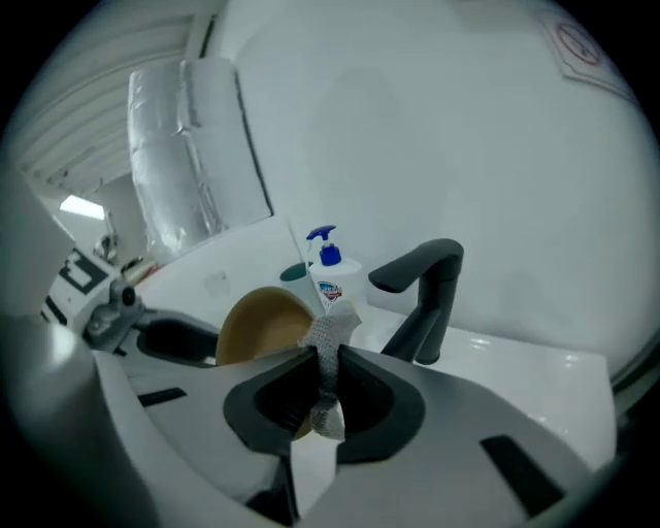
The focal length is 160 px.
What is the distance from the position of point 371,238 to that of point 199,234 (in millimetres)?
463

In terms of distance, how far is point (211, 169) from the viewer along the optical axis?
353 mm

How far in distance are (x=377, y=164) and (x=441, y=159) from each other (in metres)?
0.098

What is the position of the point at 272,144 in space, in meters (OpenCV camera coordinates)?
(-0.160, -0.341, 0.356)

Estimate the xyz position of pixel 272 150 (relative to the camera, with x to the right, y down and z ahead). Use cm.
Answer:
(-16.2, -33.0, 36.6)

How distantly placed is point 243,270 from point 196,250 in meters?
0.135

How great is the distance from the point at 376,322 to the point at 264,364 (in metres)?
0.258

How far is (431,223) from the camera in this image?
204 mm

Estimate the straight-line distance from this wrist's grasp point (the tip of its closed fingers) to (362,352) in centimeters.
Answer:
3.1

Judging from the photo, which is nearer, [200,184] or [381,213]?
[381,213]

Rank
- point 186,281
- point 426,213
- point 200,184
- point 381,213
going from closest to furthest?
1. point 426,213
2. point 381,213
3. point 186,281
4. point 200,184

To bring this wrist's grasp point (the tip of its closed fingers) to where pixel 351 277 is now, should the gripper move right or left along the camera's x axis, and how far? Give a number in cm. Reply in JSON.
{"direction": "right", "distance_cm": 3.7}

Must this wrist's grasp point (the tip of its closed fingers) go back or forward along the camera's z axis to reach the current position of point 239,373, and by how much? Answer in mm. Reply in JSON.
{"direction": "back", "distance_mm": 49}

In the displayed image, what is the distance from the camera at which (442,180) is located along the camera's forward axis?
0.549ft

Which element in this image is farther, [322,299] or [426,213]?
[322,299]

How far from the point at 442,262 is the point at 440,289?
3.0 cm

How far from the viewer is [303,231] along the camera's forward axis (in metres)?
0.441

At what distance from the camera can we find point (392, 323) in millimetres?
274

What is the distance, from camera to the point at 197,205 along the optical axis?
0.348 metres

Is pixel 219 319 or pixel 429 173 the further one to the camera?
pixel 219 319

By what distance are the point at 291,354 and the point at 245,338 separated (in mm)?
79

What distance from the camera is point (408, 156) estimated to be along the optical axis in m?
0.182

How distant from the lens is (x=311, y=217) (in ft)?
1.269

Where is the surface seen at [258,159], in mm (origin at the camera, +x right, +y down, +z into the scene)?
(-238, -356, 431)

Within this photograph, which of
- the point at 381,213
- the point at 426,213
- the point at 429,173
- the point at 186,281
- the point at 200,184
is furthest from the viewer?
the point at 200,184

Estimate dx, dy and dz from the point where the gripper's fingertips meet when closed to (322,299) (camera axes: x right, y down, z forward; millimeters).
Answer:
(-7, 6, 164)

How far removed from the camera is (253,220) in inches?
18.51
